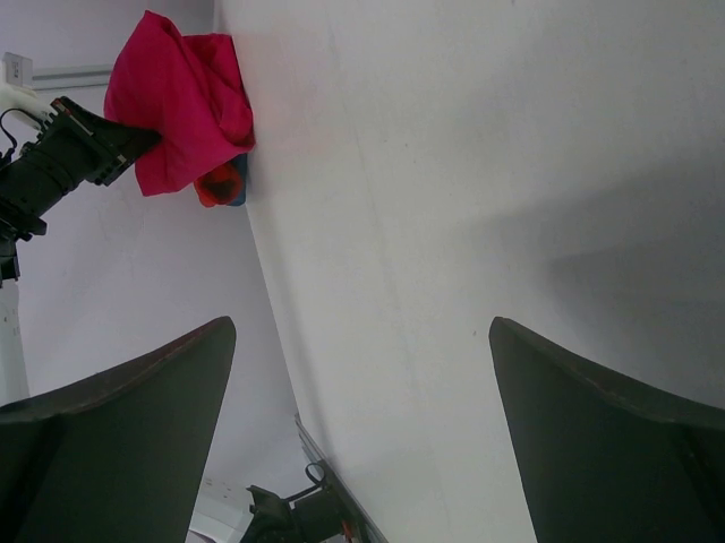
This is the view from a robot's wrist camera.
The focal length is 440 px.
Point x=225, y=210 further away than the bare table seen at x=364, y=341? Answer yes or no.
Yes.
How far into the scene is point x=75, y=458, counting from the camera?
It's about 6.8 cm away.
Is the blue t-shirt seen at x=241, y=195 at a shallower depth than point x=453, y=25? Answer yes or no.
No.
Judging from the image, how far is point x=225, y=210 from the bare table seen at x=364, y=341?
They're about 62.8 cm apart.
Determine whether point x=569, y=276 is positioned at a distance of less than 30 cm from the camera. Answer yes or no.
Yes.
